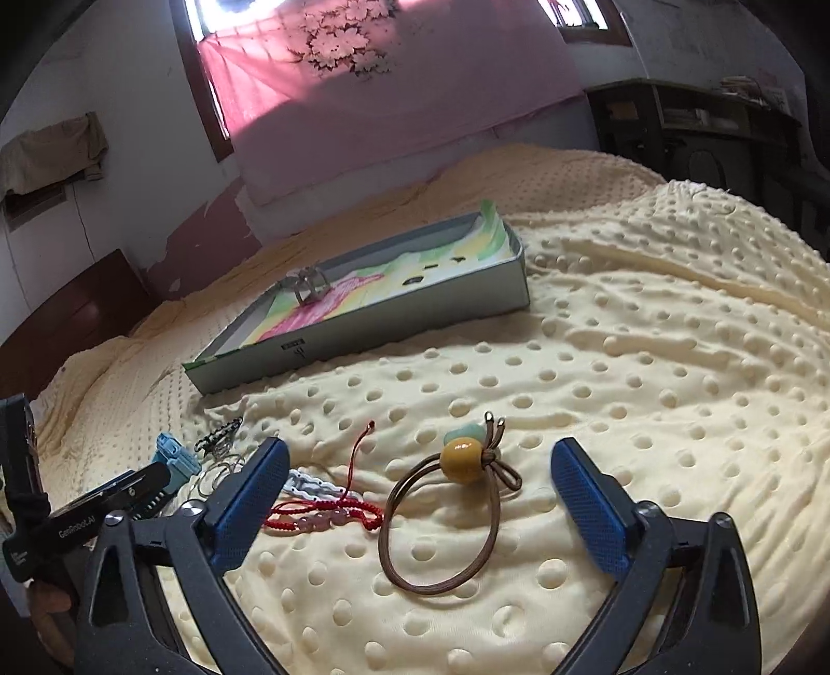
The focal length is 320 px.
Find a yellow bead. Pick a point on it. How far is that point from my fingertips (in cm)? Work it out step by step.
Where the fingertips would meet: at (420, 438), depth ≈ 12.9 cm
Yellow bead: at (459, 460), depth ≈ 11.2 cm
Ahead = object depth − fingertip depth = 11.2 − 12.9 = -1.7 cm
Right of the fingertips ≈ 1.5 cm
Down from the fingertips ≈ 0.4 cm
Distance = √(ahead² + right² + down²) = √((-1.7)² + 1.5² + 0.4²) = 2.3 cm
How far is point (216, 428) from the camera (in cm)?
23.6
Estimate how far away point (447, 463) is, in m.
0.114
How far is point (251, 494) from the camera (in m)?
0.080
